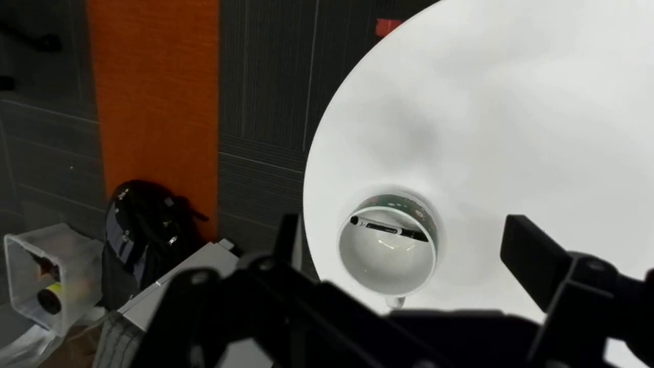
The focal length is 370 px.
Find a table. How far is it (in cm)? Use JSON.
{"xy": [490, 127], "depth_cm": 43.9}
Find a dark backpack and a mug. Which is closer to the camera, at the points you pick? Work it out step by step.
Dark backpack: at (145, 235), depth ~ 149.0 cm
Mug: at (388, 260), depth ~ 50.8 cm
Comparison: 50.8 < 149.0
Closer to the camera: mug
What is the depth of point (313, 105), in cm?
125.8
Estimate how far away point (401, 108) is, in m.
0.47
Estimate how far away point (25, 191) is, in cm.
192.8
